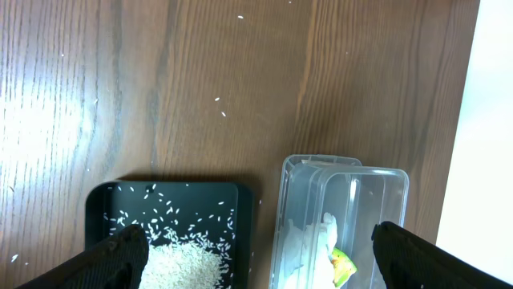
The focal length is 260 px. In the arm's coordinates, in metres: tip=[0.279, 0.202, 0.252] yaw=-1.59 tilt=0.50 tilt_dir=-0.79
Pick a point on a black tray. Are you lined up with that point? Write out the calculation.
Black tray: at (195, 197)
Where the gripper would land: (186, 149)
Offset right in the picture ≈ 0.010 m
Offset up in the picture ≈ -0.064 m
Picture right, in the arm's axes = (cos(yaw), sin(yaw)) = (cos(-1.59), sin(-1.59)) = (-0.019, -1.000)
Picture up, in the arm's axes = (-sin(yaw), cos(yaw)) = (1.000, -0.019)
Move = offset right × picture right + offset up × picture up = 0.010 × (-0.019, -1.000) + (-0.064) × (1.000, -0.019) = (-0.064, -0.009) m
Goal = tip + move = (0.279, 0.202) + (-0.064, -0.009) = (0.215, 0.193) m
Length of the move = √((-0.064)² + (-0.009)²) = 0.065 m
Lined up (within 0.02 m)? 0.065 ≥ 0.02, so no
